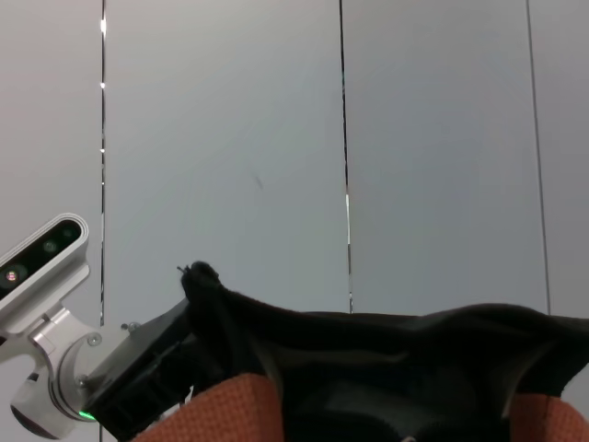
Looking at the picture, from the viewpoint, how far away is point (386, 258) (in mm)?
846

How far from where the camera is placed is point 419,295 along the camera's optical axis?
80.3cm

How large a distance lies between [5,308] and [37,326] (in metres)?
0.036

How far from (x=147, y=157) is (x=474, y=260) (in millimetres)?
478

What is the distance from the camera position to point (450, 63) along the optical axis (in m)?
0.766

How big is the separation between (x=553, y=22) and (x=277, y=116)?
1.339 ft

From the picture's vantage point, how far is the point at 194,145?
32.97 inches

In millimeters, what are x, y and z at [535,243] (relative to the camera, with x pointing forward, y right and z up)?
(636, 265, -24)

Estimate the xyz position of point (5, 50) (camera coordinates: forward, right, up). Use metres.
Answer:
(0.757, -0.398, 0.232)

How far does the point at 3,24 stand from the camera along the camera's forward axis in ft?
2.487

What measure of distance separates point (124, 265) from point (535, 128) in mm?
570

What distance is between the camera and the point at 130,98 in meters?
0.809

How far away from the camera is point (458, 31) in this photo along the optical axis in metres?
0.754

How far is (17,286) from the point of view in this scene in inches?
13.87

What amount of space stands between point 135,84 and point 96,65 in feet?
0.189

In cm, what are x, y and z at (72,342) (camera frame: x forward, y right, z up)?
(38.6, -15.7, -8.2)

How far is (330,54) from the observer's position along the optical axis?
91.6 cm

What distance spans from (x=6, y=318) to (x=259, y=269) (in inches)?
20.46
